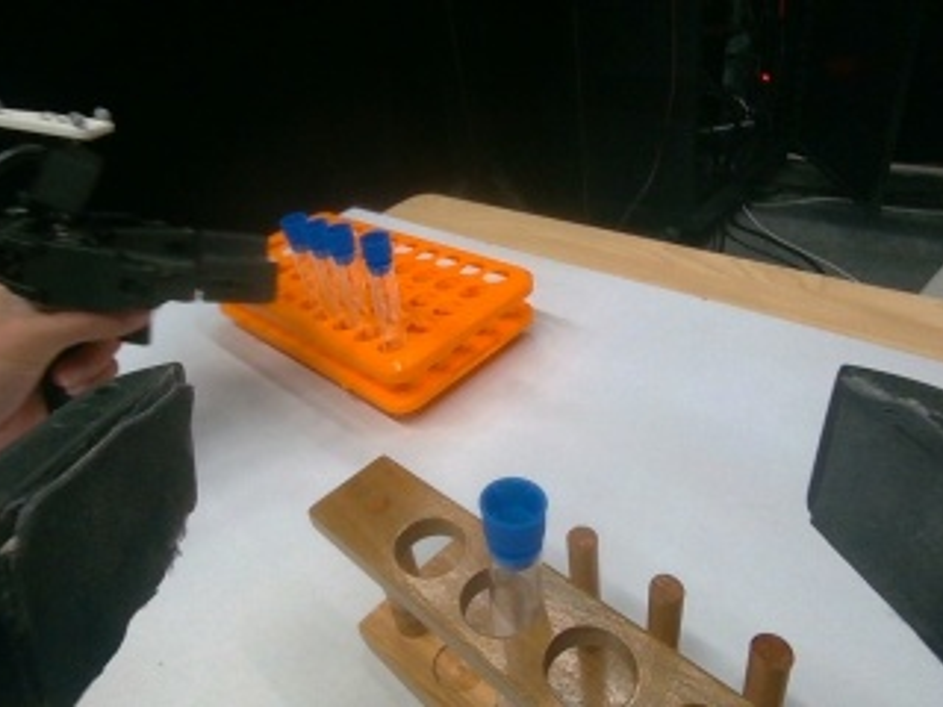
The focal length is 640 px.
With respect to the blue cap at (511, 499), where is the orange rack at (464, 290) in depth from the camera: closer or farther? Farther.
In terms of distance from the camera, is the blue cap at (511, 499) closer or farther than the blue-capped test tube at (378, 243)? Closer.
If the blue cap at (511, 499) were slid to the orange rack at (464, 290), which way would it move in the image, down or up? Up.
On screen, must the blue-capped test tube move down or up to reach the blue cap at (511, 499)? Down.
